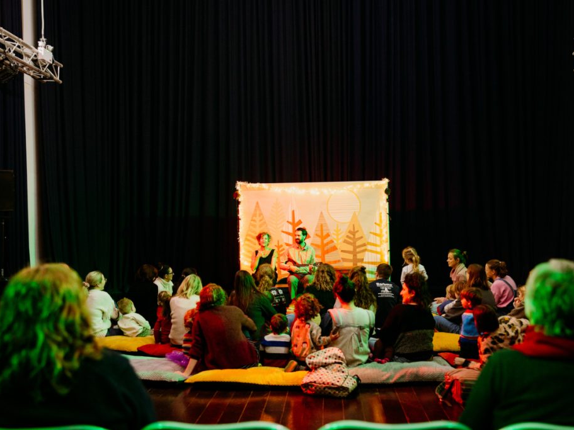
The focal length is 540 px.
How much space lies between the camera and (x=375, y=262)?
29.4ft

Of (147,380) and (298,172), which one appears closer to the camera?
(147,380)

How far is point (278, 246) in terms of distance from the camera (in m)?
9.21

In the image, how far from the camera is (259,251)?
828cm

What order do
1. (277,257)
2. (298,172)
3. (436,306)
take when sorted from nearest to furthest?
(436,306), (277,257), (298,172)

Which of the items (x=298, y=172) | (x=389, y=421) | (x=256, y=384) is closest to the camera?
(x=389, y=421)

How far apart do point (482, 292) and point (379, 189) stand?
3.95 meters

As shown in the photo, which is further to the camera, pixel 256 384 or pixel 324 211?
pixel 324 211

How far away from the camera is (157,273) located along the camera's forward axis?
7469 mm

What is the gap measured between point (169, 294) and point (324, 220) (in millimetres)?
3666

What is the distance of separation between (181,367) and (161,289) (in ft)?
7.16

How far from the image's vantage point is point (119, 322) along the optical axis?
631 centimetres

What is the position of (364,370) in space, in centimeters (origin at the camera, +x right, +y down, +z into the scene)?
(67, 134, 460)

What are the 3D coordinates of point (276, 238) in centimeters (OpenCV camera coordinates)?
(-18, 41, 922)

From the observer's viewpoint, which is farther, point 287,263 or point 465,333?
point 287,263

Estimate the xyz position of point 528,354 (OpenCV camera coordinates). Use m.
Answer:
(0.79, 0.45, 1.72)

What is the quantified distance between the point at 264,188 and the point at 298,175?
1575 mm

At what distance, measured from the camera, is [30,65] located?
25.5ft

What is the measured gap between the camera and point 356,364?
15.6 ft

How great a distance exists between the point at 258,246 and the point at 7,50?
473 centimetres

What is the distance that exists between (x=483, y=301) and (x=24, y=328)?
15.0ft

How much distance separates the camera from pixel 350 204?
30.1ft

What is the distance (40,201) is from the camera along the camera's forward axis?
32.2 ft
